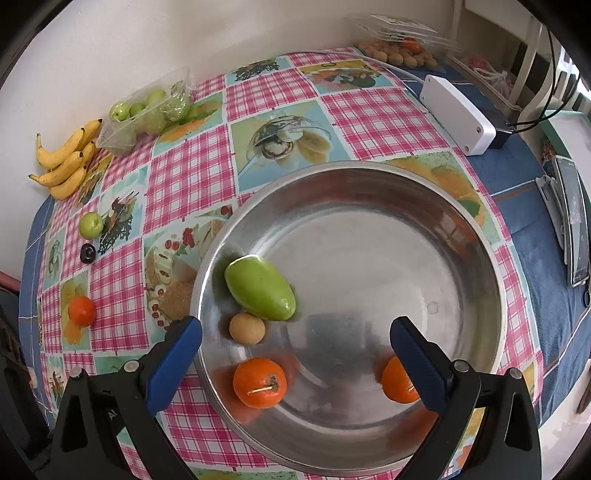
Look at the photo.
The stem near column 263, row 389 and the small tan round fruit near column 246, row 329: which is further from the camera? The small tan round fruit
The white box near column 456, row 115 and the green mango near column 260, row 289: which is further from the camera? The white box
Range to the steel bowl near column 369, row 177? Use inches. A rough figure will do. 7 in
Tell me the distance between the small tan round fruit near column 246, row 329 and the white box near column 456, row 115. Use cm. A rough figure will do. 31 cm
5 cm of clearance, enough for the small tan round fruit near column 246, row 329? Yes
